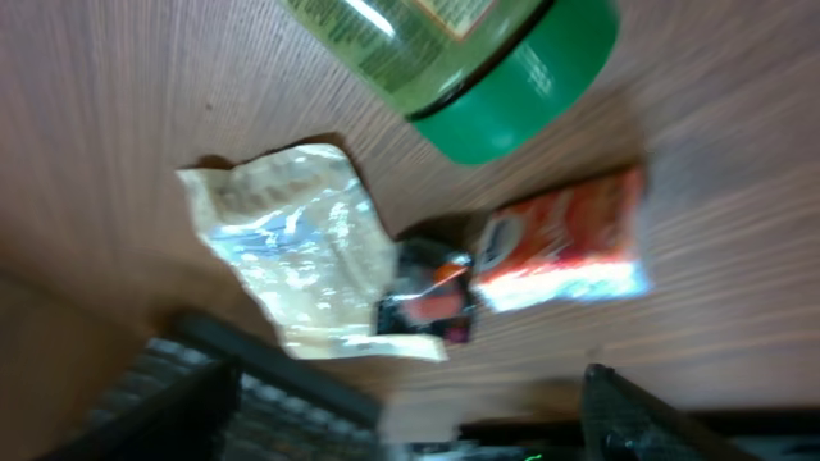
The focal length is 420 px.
The left/right displacement of the bottle relative to the tool tip is 18 mm to the right.
The approach depth from the fingertips to the bottle is about 35 mm.
The gripper's vertical error to the bottle, expressed in its own frame, is 65 mm up.
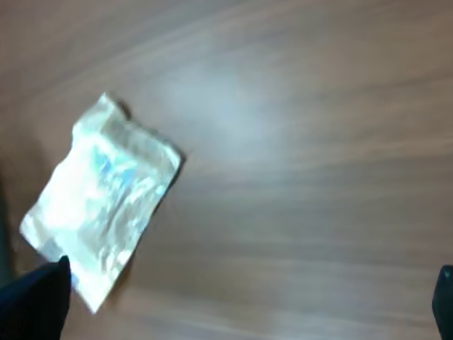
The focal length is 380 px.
The left/right displacement of the white pouch @ column 84, row 222 relative to the tool tip is 193 mm to the left.
The approach depth from the fingertips to the white pouch @ column 84, row 222 is about 284 mm.
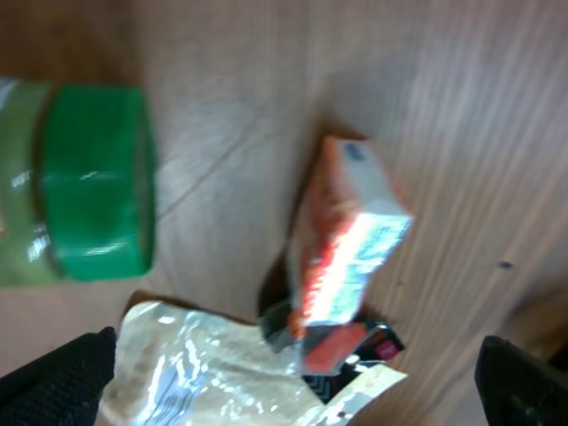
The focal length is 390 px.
The left/right displacement of the jar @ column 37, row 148 relative to the tool tip is 67 mm to the left.
The approach depth from the fingertips to the jar is about 25 mm.
